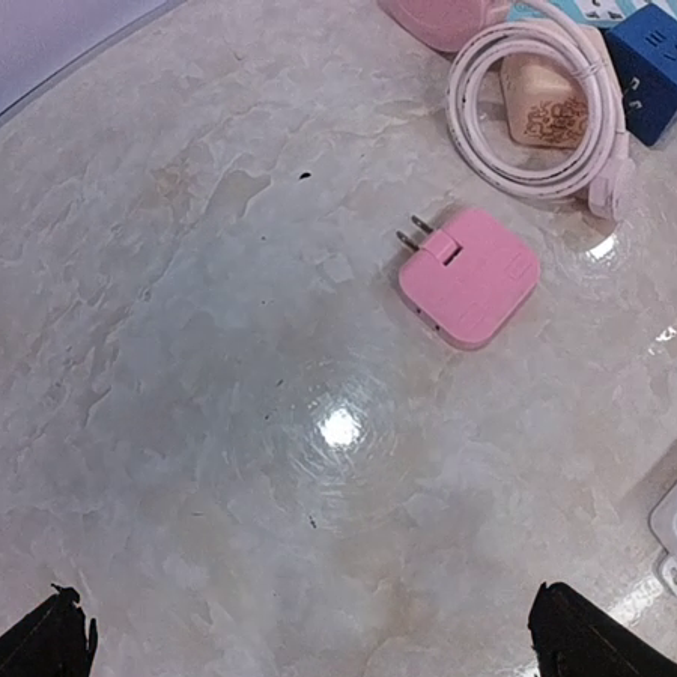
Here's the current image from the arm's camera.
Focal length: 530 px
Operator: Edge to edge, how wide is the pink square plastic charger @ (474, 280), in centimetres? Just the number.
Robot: 5.8
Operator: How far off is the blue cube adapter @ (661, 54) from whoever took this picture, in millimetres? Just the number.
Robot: 219
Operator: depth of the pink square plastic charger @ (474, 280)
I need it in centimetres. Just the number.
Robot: 25.2
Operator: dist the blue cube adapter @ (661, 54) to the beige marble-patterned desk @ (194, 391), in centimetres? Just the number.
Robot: 33.0
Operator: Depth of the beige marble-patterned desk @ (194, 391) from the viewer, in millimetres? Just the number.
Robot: 279
